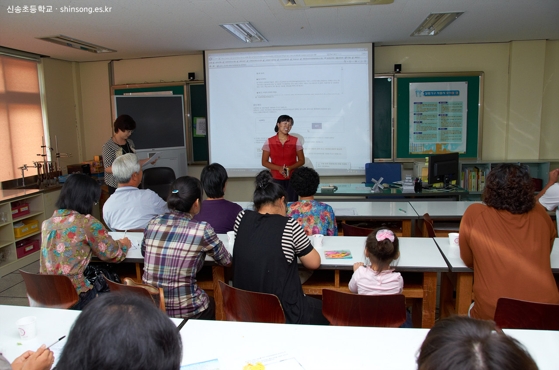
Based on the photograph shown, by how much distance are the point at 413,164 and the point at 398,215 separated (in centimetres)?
251

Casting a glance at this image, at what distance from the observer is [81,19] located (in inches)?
154

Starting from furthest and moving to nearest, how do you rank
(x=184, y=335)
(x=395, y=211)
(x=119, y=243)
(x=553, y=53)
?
(x=553, y=53)
(x=395, y=211)
(x=119, y=243)
(x=184, y=335)

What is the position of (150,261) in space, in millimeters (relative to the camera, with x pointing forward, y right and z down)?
(1970, -674, 399)

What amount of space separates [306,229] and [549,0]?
3.33 metres

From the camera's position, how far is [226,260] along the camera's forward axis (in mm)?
2141

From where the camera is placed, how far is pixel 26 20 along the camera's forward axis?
3.82 m

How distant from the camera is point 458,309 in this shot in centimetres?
235

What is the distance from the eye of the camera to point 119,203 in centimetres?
283

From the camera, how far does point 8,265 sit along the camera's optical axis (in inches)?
165

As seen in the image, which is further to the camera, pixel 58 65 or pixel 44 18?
pixel 58 65

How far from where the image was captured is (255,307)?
1.72m

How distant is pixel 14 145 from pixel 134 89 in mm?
1892

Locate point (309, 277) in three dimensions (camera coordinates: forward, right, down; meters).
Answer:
(2.48, 0.20, 0.61)

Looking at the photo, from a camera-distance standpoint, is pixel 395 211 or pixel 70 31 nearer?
pixel 395 211

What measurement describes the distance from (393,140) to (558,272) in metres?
3.71

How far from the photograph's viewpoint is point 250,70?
18.5 ft

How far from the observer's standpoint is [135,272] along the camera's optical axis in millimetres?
2859

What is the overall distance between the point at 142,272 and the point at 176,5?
250 centimetres

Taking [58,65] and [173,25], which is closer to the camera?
[173,25]

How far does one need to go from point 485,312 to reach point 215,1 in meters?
3.28

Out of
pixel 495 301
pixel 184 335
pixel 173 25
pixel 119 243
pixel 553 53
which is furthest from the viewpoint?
pixel 553 53

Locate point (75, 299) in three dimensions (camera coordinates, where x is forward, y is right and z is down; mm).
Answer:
(1999, -1083, 607)
